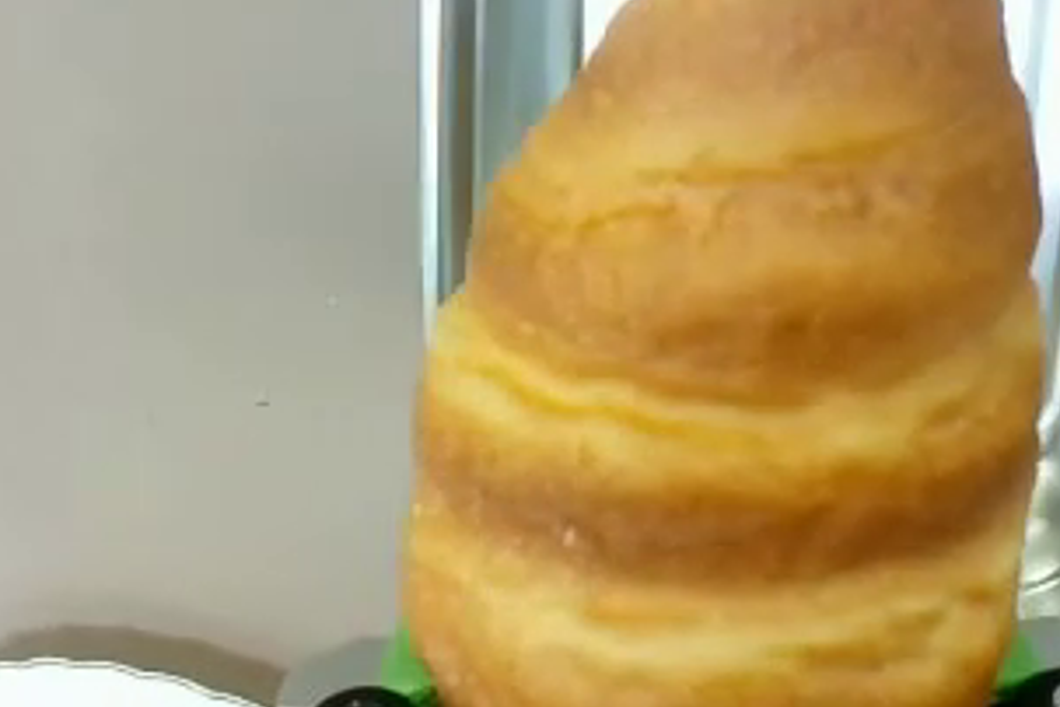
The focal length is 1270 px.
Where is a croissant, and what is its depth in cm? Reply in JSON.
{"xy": [736, 432], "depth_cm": 9.4}
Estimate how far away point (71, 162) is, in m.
0.264
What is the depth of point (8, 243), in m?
0.272
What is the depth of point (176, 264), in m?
0.268
